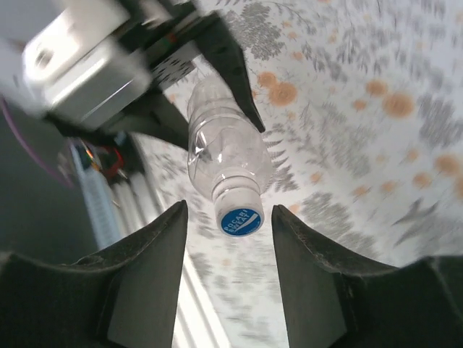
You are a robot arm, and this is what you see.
the surface at (322, 109) depth from viewpoint (centimetres): 44
the surface at (227, 229) z-depth (centimetres): 18
camera range to the surface at (87, 47) (centimetres): 11
the bottle at (221, 152) camera distance (centimetres): 20
lens-to-surface at (128, 227) distance (centimetres): 46
the surface at (111, 255) range from camera (centimetres): 8
Euclidean distance the bottle at (221, 152) to the surface at (441, 59) (centimetres): 42
the surface at (441, 59) camera distance (centimetres): 42
